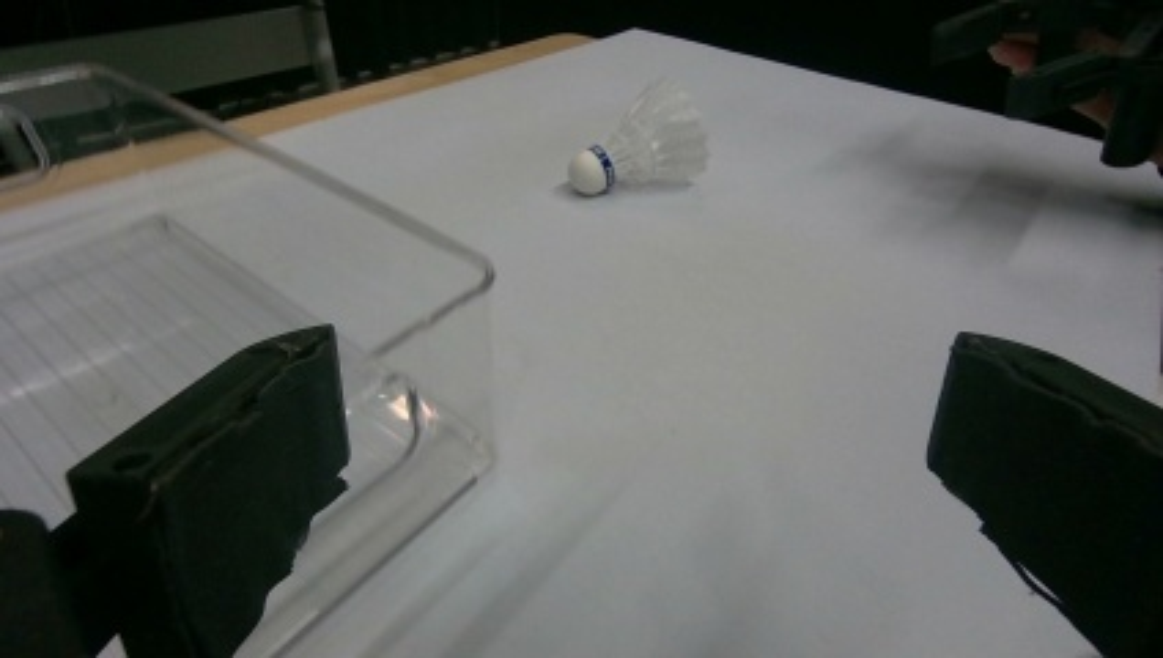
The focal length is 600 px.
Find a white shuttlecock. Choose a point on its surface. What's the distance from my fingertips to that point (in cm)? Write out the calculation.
Where the fingertips would meet: at (632, 368), depth ≈ 11.4 cm
White shuttlecock: at (656, 143), depth ≈ 35.3 cm
Ahead = object depth - fingertip depth = 35.3 - 11.4 = 23.9 cm
Right of the fingertips ≈ 3.5 cm
Down from the fingertips ≈ -11.8 cm
Distance = √(ahead² + right² + down²) = √(23.9² + 3.5² + (-11.8)²) = 26.9 cm
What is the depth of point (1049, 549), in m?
0.071
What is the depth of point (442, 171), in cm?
37.7
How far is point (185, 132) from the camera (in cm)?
25.0
